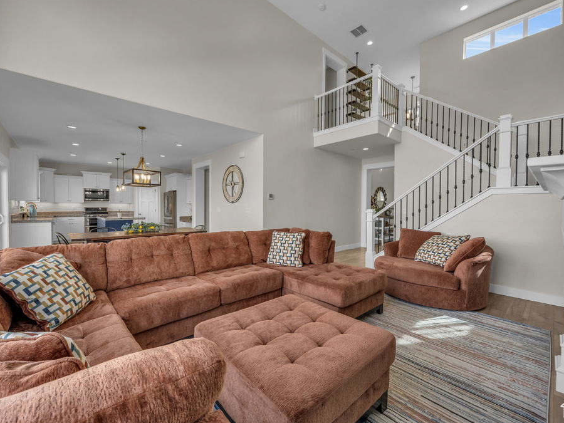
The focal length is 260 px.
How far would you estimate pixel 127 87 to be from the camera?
10.5 ft

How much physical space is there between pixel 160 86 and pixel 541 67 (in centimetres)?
654

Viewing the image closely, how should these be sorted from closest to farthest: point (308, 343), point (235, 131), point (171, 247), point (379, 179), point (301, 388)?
1. point (301, 388)
2. point (308, 343)
3. point (171, 247)
4. point (235, 131)
5. point (379, 179)

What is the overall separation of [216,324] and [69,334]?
80 centimetres

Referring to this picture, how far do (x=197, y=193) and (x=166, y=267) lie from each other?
488 cm

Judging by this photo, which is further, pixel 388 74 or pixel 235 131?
pixel 388 74

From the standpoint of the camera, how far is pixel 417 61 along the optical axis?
716 cm

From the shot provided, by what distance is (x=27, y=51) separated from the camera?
2.55m

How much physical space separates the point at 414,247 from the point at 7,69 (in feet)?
17.0

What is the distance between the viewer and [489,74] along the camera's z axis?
5.50 metres

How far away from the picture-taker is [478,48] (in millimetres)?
5676

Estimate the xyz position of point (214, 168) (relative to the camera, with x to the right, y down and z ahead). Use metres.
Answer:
(-1.65, -1.03, 6.17)

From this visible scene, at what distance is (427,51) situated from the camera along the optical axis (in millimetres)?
6330

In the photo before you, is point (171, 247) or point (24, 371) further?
point (171, 247)

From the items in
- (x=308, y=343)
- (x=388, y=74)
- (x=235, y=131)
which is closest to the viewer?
(x=308, y=343)

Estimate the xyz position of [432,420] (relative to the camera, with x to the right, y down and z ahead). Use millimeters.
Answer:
(825, 1160, 1495)

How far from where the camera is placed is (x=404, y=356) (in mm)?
2092

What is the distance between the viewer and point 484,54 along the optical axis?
5.55 metres

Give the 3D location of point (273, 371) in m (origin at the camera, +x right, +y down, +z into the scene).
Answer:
(-0.04, 0.70, 1.13)

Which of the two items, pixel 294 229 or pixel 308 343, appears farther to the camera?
pixel 294 229

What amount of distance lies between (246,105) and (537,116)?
17.2ft

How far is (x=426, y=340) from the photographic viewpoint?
7.66 feet

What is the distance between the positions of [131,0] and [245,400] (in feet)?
14.5
